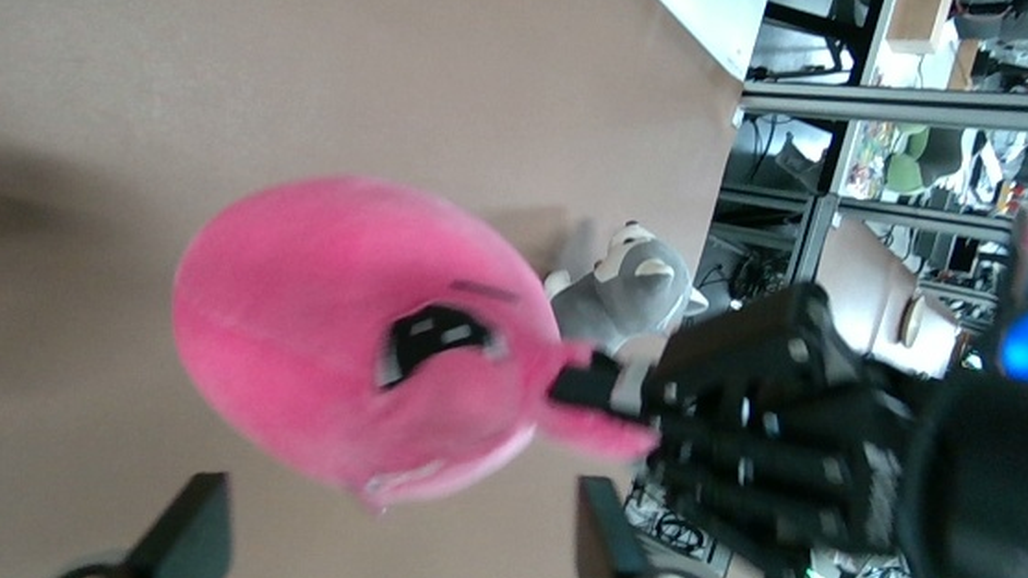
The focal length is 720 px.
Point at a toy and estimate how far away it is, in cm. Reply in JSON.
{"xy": [349, 344], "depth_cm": 32.0}
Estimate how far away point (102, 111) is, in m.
0.47
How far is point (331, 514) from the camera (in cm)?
68.8
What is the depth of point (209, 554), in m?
0.14
